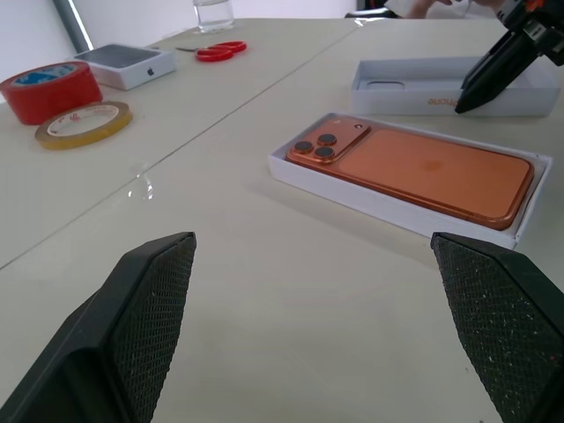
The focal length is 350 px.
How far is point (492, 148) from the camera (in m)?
0.24
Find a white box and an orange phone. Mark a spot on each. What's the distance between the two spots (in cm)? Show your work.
White box: pixel (421, 220), depth ≈ 21.0 cm
Orange phone: pixel (373, 153), depth ≈ 25.7 cm
Difference in the image plane ≈ 5.2 cm
Depth difference = 25.7 − 21.0 = 4.7 cm
Total distance = √(difference in the image plane² + depth difference²) = √(5.2² + 4.7²) = 7.0 cm
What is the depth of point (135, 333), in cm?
6.4
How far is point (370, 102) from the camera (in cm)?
34.8
